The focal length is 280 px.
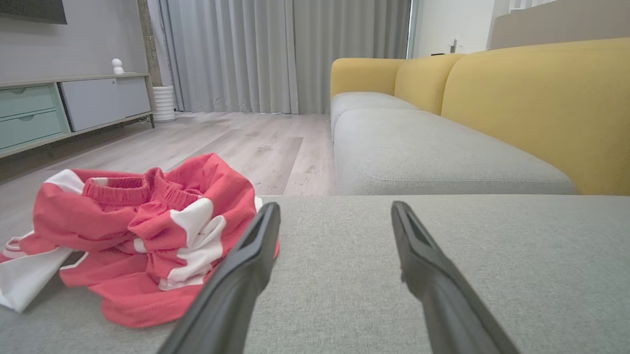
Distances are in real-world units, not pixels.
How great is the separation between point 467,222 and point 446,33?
249.5 centimetres

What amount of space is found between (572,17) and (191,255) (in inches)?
62.00

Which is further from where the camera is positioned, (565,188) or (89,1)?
(89,1)

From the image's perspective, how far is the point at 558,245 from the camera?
28.6cm

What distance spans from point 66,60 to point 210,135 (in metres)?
1.184

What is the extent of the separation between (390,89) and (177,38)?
270.5 centimetres

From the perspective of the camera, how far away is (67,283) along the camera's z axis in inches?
9.44

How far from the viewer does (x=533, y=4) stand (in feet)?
4.907

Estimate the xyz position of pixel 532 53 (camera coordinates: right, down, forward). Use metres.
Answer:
(0.754, -0.434, 0.908)

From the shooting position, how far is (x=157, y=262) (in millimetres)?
249

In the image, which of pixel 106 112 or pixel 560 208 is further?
pixel 106 112

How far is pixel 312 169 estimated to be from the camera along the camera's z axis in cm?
168.8

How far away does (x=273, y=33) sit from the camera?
346.6 centimetres

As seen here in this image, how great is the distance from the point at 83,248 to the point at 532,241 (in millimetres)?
455

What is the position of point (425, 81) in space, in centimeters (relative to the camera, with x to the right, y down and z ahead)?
(74.0, -63.7, 182.0)

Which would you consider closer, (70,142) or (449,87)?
(449,87)

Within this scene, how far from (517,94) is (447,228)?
2.898 feet

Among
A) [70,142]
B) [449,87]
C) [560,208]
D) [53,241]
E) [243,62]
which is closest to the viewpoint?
[53,241]

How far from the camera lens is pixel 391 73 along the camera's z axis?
8.853ft

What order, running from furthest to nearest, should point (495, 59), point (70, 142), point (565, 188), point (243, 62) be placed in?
point (243, 62) → point (70, 142) → point (495, 59) → point (565, 188)

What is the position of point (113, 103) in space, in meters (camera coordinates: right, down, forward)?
(-1.572, -0.578, 2.260)

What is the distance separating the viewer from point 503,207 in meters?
0.387

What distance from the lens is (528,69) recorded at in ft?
2.888
